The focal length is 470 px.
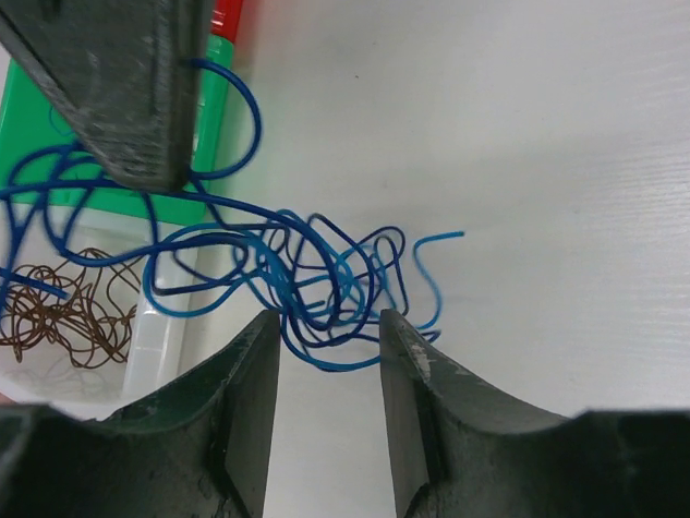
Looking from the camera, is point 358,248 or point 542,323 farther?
point 358,248

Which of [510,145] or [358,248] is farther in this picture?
[358,248]

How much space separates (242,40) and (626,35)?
23.8 centimetres

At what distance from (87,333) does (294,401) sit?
182 millimetres

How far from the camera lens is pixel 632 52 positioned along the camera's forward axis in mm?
200

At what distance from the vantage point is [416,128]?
24.9 centimetres

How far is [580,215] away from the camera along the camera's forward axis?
0.662 feet

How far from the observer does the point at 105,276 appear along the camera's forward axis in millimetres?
362

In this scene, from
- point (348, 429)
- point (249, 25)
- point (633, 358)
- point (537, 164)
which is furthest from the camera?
point (249, 25)

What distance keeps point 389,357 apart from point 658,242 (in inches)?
5.27

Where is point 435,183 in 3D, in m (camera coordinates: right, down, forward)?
(0.045, -0.038, 0.239)

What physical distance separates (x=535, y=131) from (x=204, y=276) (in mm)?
209

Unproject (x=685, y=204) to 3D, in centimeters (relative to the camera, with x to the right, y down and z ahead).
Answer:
(13.2, -2.1, 18.3)

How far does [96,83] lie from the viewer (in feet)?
0.290

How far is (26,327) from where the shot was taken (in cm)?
33.2

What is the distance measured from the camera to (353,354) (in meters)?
0.248

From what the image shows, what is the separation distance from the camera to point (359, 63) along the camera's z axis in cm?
27.4
